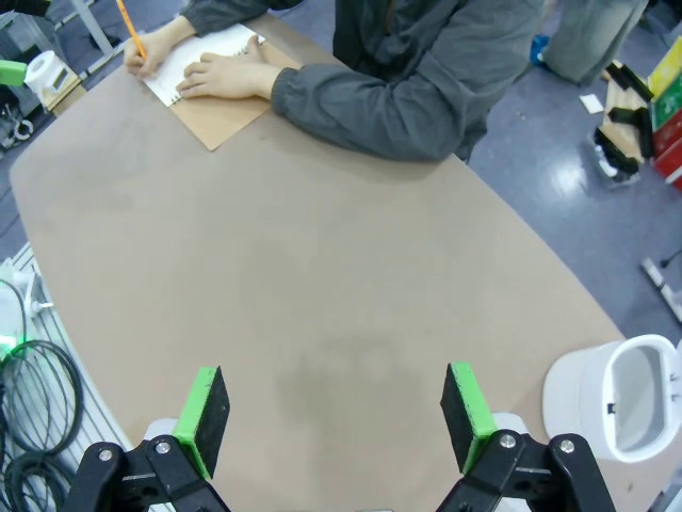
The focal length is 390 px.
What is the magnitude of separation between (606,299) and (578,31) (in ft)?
4.10

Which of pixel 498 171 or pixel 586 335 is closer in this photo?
pixel 586 335

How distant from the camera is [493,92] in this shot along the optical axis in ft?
1.39

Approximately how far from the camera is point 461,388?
0.374 feet

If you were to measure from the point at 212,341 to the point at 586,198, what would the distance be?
166.2 centimetres

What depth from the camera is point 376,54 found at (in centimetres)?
62.7

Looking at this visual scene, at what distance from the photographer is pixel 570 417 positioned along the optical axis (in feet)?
1.14

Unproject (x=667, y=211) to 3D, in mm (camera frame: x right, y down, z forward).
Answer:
(1664, -281, 1452)

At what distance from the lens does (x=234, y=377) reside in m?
0.44

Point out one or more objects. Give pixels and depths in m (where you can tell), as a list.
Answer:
- white bin (618, 396)
- sheet (176, 66): 0.587 m

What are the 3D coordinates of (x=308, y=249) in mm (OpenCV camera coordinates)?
(-42, -22, 486)

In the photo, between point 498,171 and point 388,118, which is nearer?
point 388,118

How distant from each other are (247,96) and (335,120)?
0.18 metres

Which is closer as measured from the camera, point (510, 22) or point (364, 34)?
point (510, 22)

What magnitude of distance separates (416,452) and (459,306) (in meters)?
0.18

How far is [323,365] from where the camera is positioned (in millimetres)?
445

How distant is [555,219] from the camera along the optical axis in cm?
144.5

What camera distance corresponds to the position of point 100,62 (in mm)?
1688
